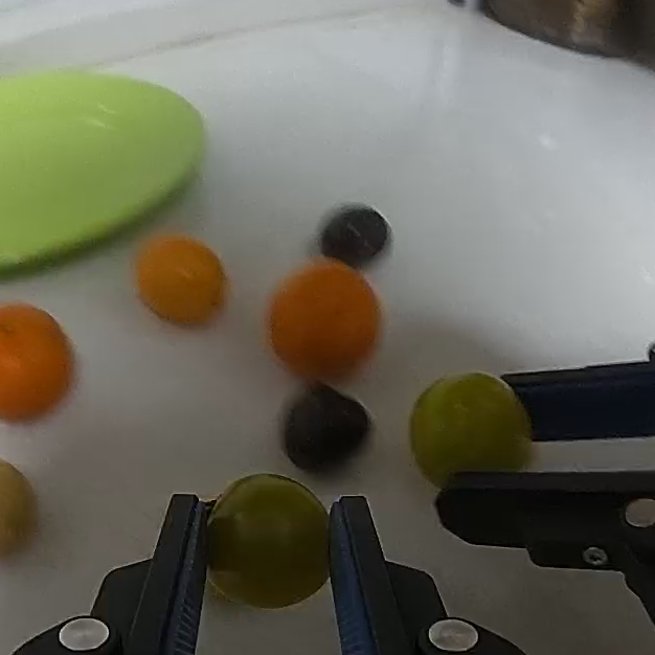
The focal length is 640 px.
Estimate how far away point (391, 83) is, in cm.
44.8
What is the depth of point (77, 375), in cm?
22.7
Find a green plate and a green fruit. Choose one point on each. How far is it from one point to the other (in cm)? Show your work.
Green plate: pixel (9, 172), depth ~ 32.4 cm
Green fruit: pixel (265, 536), depth ~ 12.1 cm
Difference across the image ~ 19.4 cm
Depth difference = 32.4 - 12.1 = 20.3 cm
Distance = sqrt(difference across the image**2 + depth difference**2) = sqrt(19.4**2 + 20.3**2) = 28.1 cm
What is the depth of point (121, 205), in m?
0.28
